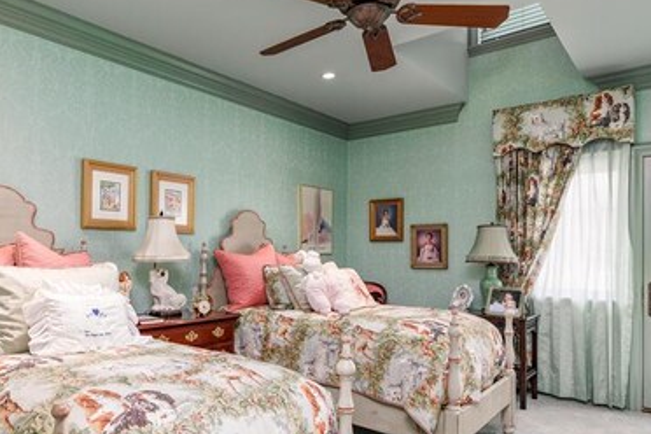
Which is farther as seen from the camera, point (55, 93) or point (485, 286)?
point (485, 286)

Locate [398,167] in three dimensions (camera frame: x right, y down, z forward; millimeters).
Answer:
(728, -508, 5298)

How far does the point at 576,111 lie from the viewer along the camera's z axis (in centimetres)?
436

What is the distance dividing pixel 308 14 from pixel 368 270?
2969mm

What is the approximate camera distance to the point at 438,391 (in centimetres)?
270

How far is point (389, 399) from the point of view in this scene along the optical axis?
282cm

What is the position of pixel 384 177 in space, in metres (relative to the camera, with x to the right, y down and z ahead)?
(0.59, -0.41, 5.38)

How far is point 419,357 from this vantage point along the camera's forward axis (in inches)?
109

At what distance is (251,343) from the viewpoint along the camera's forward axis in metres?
3.42

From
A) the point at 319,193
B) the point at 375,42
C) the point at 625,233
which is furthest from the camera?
the point at 319,193

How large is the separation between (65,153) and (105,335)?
149 cm

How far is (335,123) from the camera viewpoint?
541cm

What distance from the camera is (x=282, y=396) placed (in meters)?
1.56

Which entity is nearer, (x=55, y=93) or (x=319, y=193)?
(x=55, y=93)

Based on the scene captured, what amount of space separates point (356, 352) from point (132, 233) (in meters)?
1.76

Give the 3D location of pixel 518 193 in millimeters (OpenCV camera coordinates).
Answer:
(1675, -192, 4584)

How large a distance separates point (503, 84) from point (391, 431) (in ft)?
11.0

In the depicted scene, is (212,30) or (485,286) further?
(485,286)

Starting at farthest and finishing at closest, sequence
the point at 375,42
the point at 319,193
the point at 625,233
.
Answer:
the point at 319,193, the point at 625,233, the point at 375,42

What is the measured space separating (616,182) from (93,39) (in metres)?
4.10

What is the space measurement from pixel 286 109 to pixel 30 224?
8.76ft

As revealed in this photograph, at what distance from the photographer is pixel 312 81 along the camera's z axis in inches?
168

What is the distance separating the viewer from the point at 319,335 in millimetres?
3162
